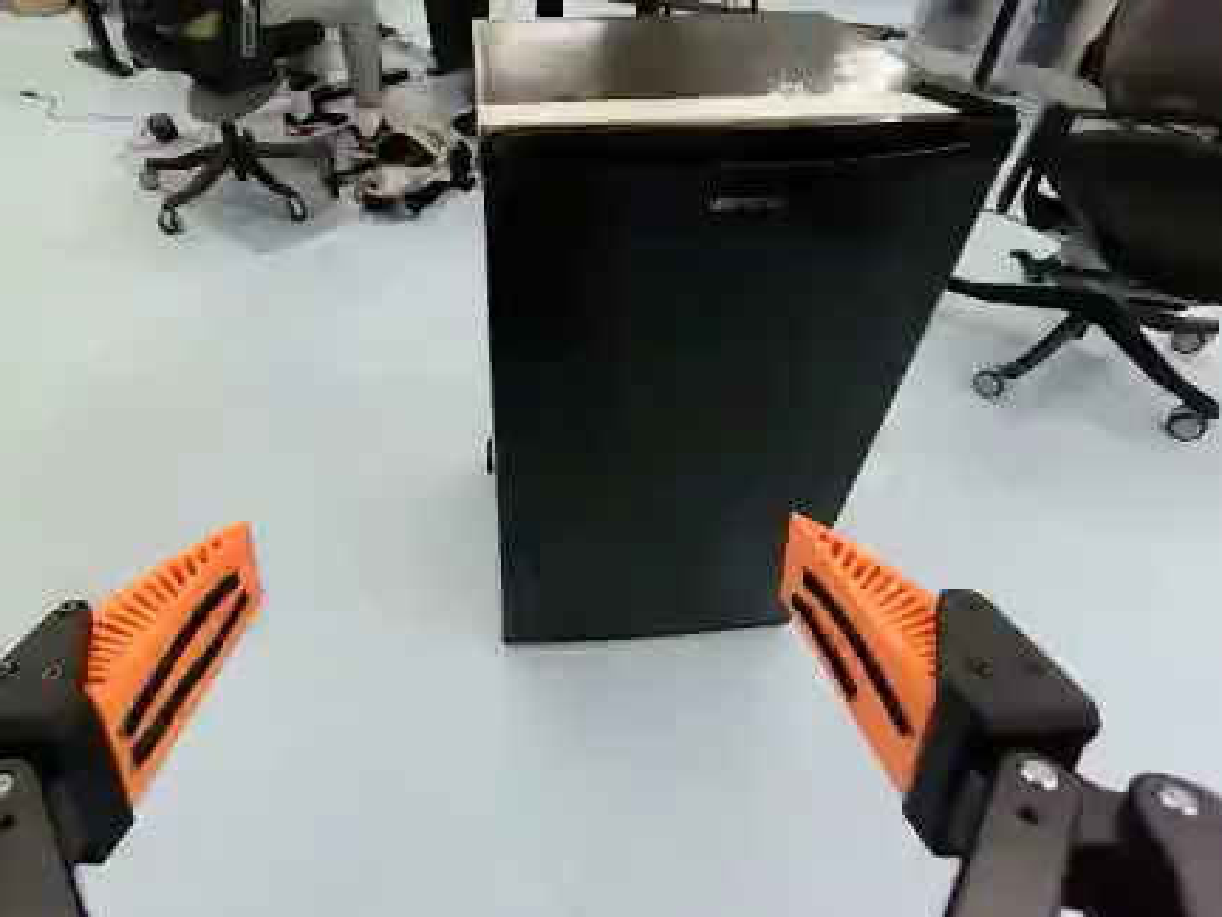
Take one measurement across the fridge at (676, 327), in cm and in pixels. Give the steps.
Real size ≈ 45.2 cm
Endpoints: (488, 334), (929, 318)
Size in the image = √((929 − 488)² + (334 − 318)²) = 441 px
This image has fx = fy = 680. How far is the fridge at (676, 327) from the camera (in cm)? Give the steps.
Distance from the camera = focal length × real size / size in the image = 680 × 45.2 / 441 = 69.7 cm
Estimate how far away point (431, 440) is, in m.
1.404
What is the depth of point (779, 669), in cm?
101.4
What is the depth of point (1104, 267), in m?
1.388
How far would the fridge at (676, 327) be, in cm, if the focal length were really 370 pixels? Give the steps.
Distance from the camera = focal length × real size / size in the image = 370 × 45.2 / 441 = 37.9 cm
